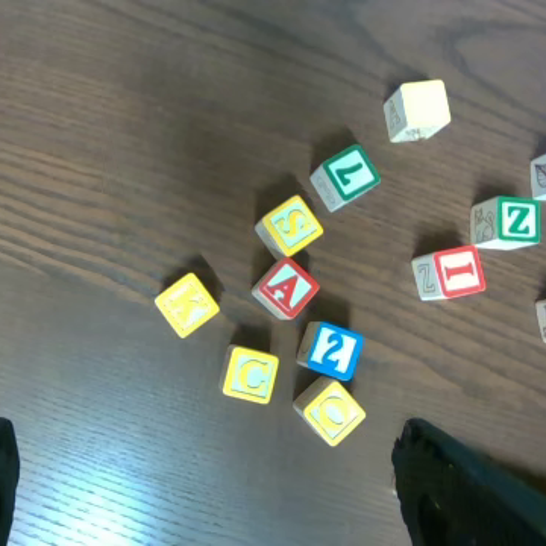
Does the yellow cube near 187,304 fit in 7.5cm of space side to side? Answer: Yes
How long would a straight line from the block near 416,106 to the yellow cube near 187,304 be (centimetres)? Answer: 20.0cm
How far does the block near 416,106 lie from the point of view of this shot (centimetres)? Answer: 32.5cm
